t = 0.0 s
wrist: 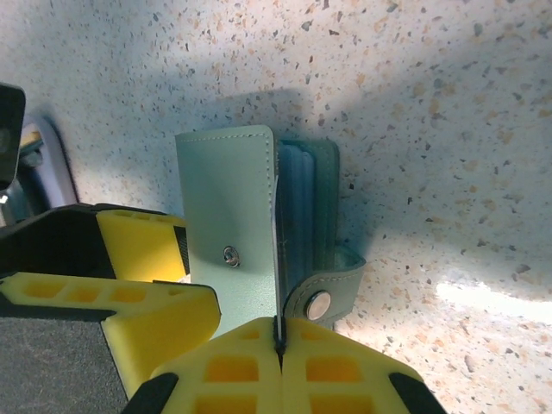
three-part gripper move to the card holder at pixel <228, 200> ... left 2.1 centimeters, then up 1.7 centimeters, then forward 5.3 centimeters
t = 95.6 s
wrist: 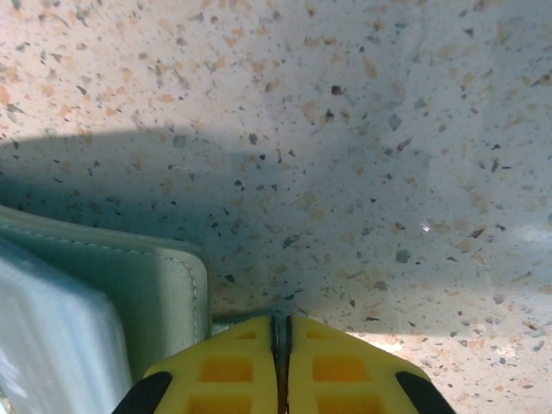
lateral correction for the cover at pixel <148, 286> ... left 3.5 centimeters
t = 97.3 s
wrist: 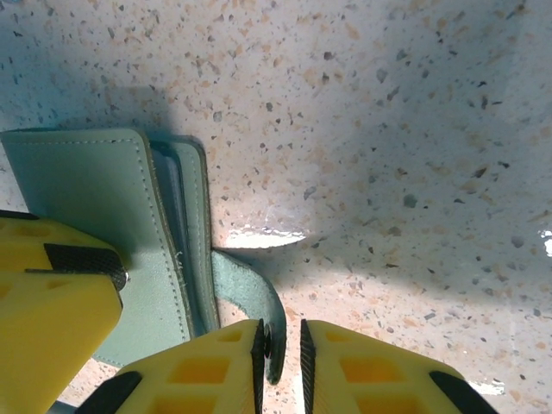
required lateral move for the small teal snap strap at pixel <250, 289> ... left
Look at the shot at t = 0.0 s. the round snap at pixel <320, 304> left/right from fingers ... right 1.3 centimeters
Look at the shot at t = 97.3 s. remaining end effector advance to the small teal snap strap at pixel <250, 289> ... 2.7 centimeters
